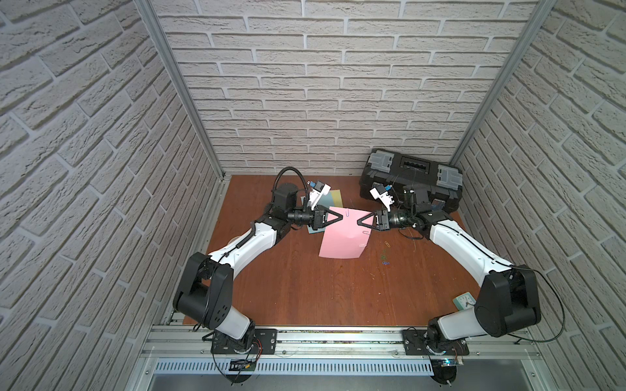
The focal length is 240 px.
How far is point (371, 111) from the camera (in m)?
1.007
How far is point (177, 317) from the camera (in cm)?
82.7
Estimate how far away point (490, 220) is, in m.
0.945
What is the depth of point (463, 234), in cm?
55.3
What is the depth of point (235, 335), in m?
0.612
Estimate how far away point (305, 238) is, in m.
0.987
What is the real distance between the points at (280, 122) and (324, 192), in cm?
49.1
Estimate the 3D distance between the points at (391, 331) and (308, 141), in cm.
84.1
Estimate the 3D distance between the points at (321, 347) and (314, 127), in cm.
84.9
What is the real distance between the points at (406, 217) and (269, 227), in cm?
40.1
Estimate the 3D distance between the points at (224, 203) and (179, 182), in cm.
24.0
